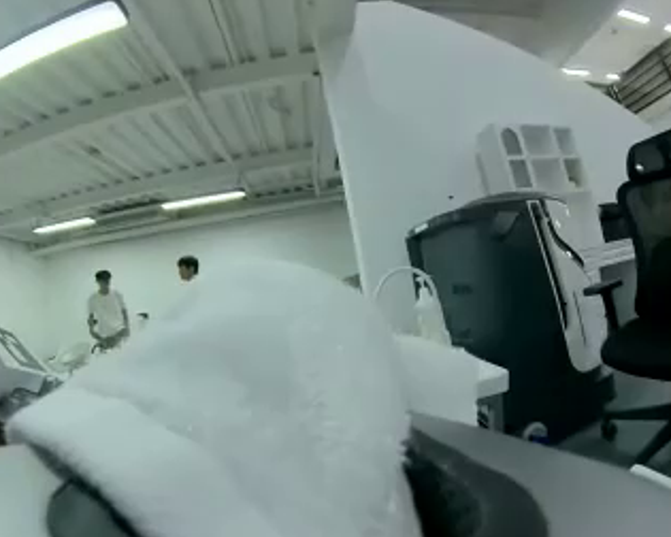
Prompt: If you measured from the camera, would the spot at [86, 107] or the spot at [312, 141] be closer?
Response: The spot at [86, 107] is closer to the camera.

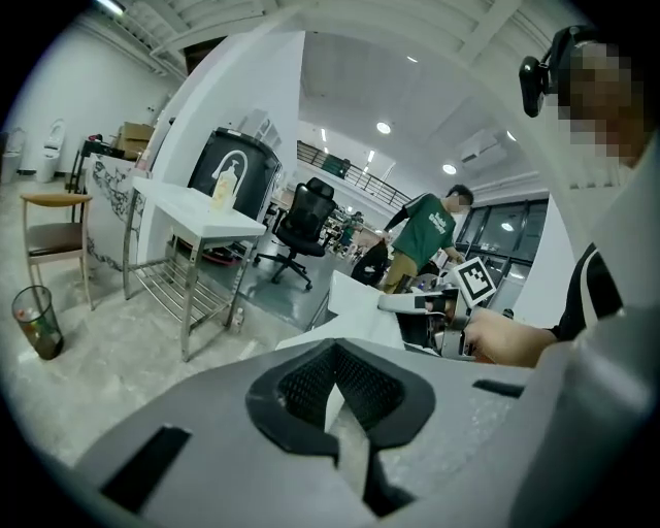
Prompt: If you measured from the camera, would the spot at [398, 307] or the spot at [347, 155] be closer?
Response: The spot at [398, 307] is closer to the camera.

